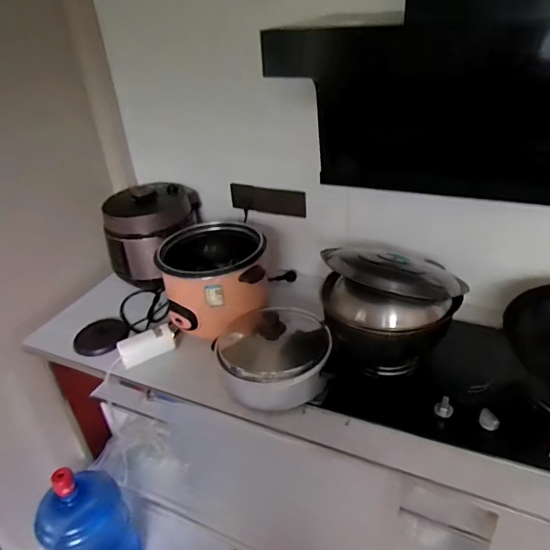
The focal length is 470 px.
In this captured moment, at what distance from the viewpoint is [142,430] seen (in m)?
1.64

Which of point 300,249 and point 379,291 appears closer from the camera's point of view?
point 379,291

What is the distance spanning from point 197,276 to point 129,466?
31.26 inches

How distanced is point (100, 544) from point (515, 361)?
1.19 metres

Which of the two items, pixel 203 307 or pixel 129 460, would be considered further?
pixel 129 460

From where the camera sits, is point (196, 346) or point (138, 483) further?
point (138, 483)

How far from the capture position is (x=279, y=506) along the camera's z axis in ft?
4.48

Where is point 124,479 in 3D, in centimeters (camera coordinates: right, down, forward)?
(-49.1, 66.9, 153.5)

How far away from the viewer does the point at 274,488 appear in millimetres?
1361

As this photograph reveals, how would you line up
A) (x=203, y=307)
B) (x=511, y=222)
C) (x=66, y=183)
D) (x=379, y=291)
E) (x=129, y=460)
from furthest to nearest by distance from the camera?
1. (x=129, y=460)
2. (x=511, y=222)
3. (x=203, y=307)
4. (x=379, y=291)
5. (x=66, y=183)

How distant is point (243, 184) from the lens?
1.41m

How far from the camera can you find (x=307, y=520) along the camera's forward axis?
1.38 meters

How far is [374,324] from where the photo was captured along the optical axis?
103.8cm

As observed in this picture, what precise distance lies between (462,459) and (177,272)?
73.6 centimetres

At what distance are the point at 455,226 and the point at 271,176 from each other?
0.56 metres

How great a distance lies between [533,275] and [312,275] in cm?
61.7

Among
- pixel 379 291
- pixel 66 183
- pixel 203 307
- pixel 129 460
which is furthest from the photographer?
pixel 129 460

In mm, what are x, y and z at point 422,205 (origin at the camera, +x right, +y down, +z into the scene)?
(436, -207, 1391)

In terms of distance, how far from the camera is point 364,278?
3.487ft

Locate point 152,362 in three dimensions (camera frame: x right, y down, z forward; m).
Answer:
(-0.323, 0.232, 1.238)

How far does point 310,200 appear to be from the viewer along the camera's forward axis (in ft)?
4.45

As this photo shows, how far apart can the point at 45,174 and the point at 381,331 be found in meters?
0.76

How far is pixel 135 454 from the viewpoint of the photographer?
153.1 cm
